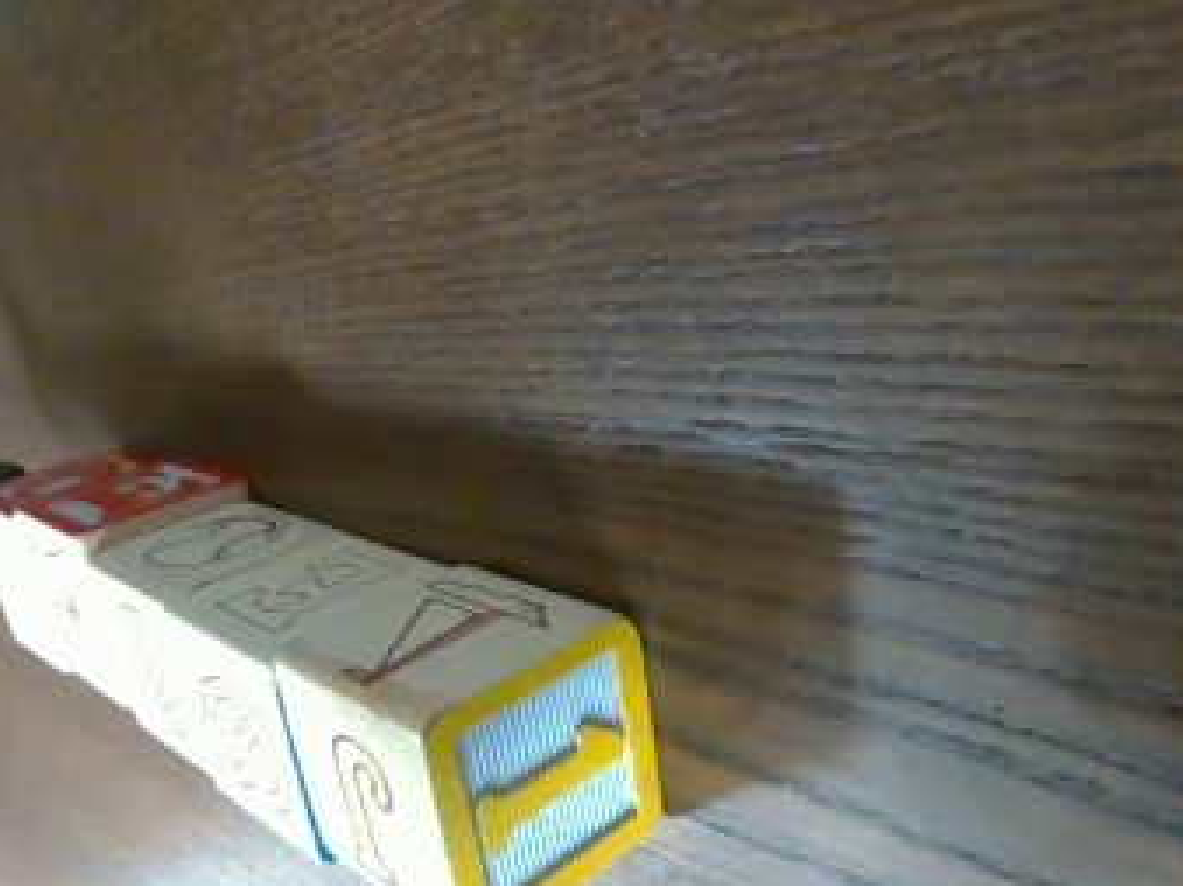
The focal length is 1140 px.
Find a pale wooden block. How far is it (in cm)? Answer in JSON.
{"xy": [463, 684], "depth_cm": 12.2}
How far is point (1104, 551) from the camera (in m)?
0.09
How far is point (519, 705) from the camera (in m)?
0.12
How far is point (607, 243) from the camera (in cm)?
11.4
